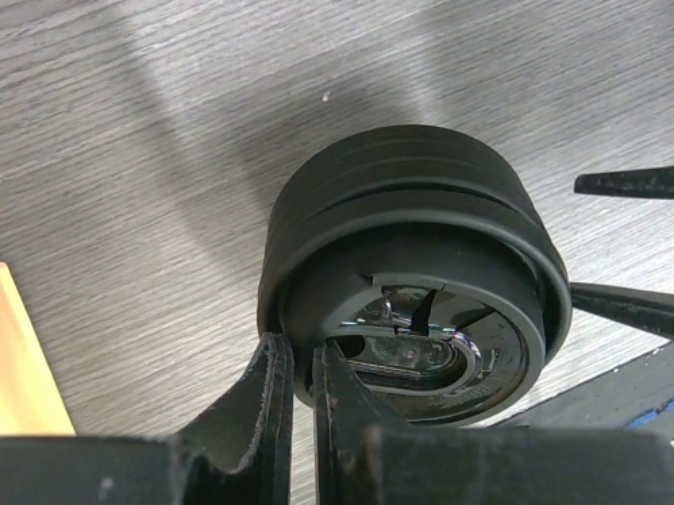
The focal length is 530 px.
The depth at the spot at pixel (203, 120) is 18.3 cm.
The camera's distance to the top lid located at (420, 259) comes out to 12.6 cm.
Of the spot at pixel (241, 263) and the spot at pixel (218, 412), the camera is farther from the spot at pixel (241, 263).
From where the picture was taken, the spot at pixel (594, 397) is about 33.1 cm away.
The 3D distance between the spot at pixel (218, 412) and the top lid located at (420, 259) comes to 6.0 cm.
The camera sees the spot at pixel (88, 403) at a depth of 21.8 cm.
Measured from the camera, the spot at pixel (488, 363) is 14.7 cm away.
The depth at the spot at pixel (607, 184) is 15.8 cm.
